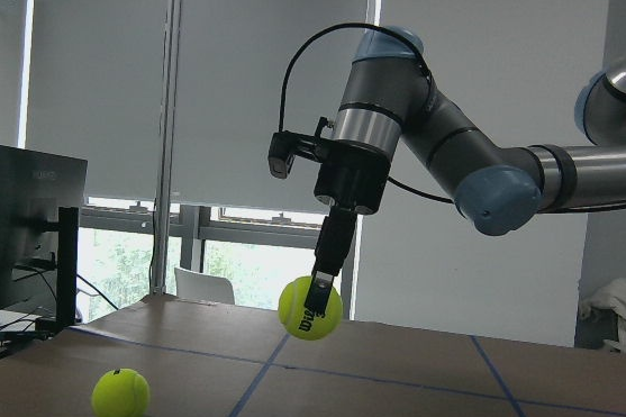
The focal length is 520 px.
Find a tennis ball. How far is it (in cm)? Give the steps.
Location: (119, 397)
Edges: (96, 384), (145, 409)
Size in the image = √((145 − 96)² + (409 − 384)²) = 55 px
Real size ≈ 6.7 cm
Distance from the camera = focal length × real size / size in the image = 520 × 6.7 / 55 = 63.3 cm
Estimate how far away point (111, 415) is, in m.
0.618
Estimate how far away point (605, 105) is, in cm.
72.0
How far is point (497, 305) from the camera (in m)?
2.311
